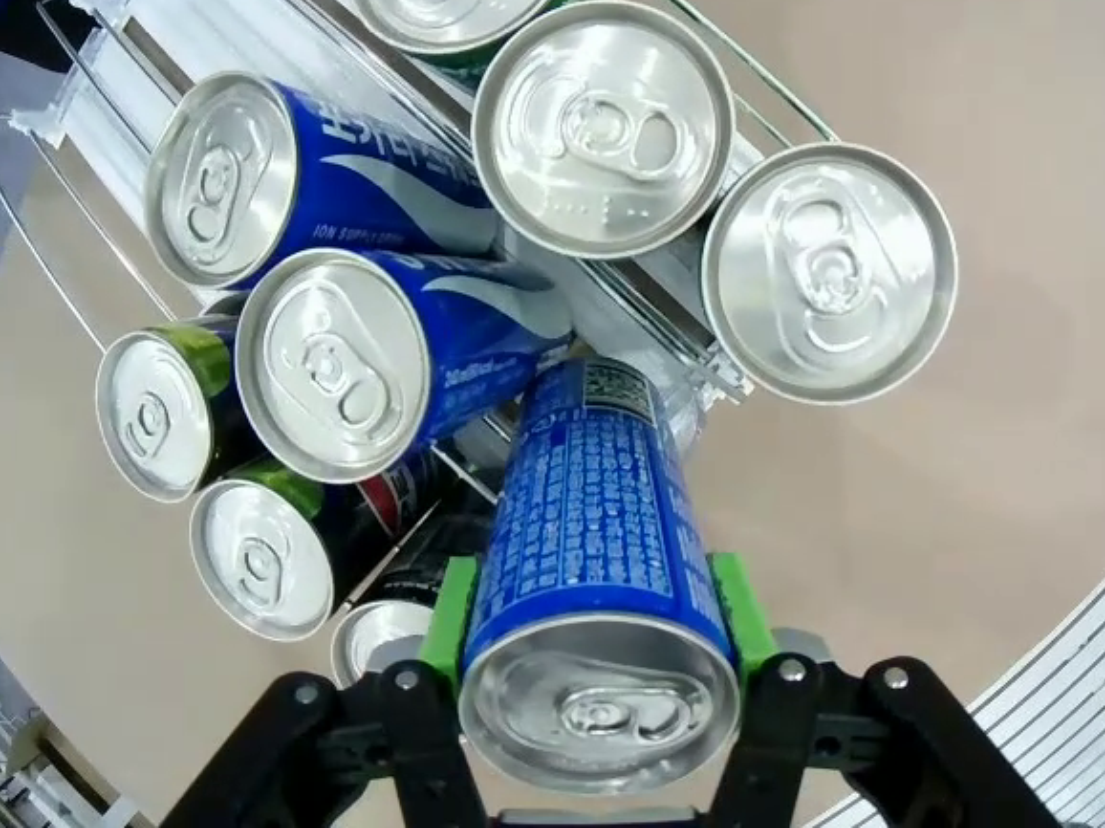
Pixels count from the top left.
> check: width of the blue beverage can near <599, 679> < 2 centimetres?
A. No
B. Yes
A.
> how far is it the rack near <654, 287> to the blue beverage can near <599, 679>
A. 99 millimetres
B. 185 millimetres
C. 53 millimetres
B.
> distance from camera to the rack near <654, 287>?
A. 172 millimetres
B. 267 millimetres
B.
